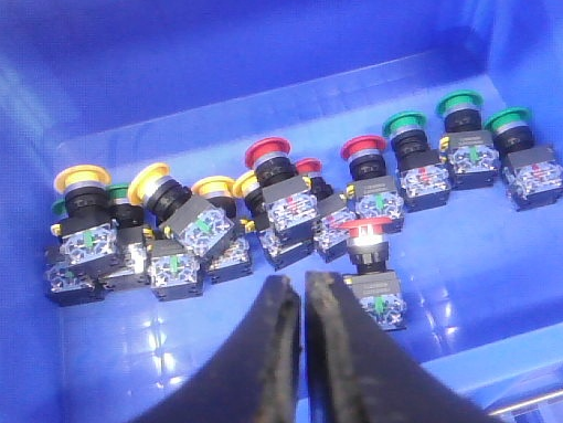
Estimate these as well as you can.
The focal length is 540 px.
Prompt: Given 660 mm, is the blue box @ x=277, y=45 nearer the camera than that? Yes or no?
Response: yes

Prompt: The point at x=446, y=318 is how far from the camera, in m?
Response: 0.390 m

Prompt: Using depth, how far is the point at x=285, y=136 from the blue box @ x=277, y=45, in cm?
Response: 7.8 cm

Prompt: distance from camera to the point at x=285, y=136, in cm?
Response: 48.0 cm

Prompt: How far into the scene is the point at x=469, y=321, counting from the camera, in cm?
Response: 38.8 cm

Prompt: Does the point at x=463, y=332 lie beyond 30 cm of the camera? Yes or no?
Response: yes

